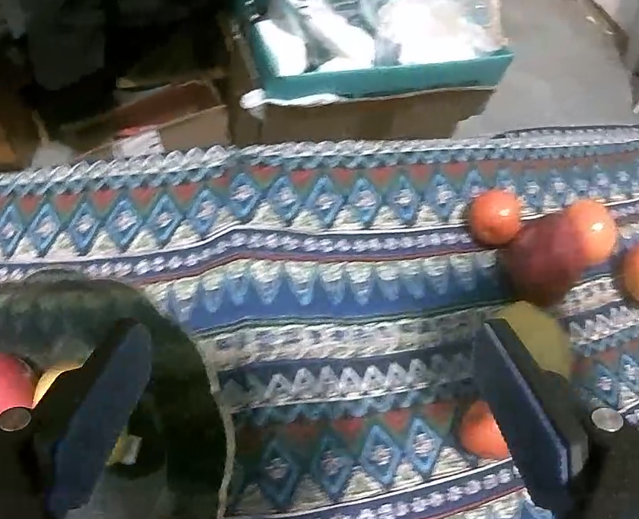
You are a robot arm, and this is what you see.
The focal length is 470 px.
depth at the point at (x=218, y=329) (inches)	12.4
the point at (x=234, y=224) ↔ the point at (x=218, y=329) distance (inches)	3.2
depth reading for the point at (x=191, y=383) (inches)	10.6
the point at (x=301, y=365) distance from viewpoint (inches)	12.0
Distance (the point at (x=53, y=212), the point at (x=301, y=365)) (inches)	9.5
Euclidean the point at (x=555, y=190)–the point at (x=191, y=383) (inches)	15.2
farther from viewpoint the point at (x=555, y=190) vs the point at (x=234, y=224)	point at (x=555, y=190)
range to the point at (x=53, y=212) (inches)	13.7
